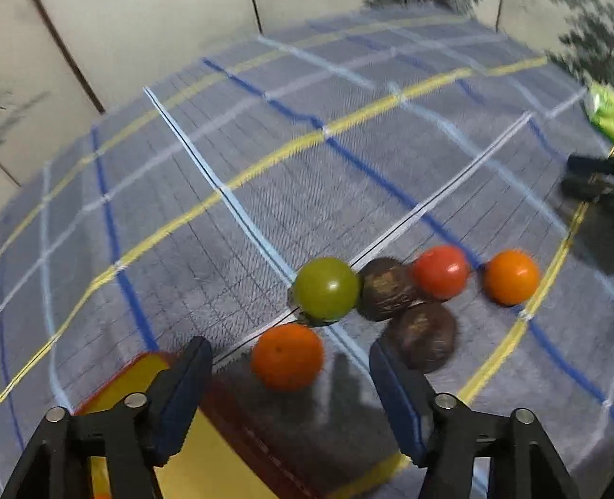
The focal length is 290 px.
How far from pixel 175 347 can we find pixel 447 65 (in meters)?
0.46

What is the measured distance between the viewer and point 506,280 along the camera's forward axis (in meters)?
0.15

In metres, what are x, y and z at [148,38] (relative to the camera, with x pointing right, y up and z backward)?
(-0.385, 0.542, -0.515)

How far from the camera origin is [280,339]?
14.3cm

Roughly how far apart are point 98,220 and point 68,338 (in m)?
0.12

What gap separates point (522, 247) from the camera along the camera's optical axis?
0.598 ft

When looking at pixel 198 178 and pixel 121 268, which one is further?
pixel 198 178

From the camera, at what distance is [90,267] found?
20.8cm

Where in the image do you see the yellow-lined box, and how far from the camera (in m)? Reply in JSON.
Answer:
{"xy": [203, 462], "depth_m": 0.134}

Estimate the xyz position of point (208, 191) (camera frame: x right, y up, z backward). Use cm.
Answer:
(-8.2, 5.0, -23.3)

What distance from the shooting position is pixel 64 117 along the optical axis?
53.6 cm

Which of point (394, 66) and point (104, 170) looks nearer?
point (104, 170)

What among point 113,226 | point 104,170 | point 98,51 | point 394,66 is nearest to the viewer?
point 113,226

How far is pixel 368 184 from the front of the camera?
8.70 inches

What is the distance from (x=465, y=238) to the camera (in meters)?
0.19

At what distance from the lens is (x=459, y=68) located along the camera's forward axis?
32.0cm

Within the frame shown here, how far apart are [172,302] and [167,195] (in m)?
0.10

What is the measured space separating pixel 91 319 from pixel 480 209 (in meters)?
0.32
